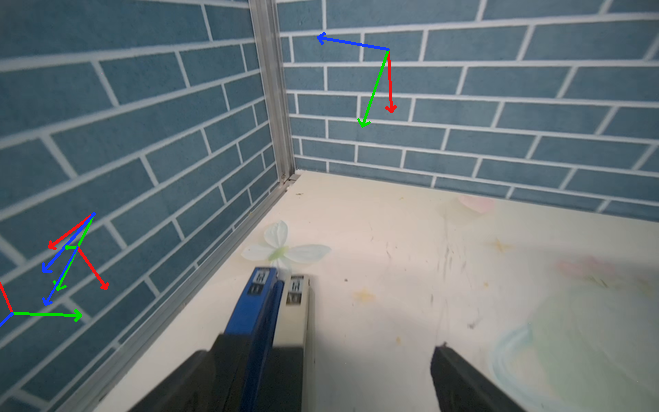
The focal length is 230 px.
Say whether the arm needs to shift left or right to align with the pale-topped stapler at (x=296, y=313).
From what I can see, left.

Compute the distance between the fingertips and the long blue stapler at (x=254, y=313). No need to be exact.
Estimated at 12 cm.

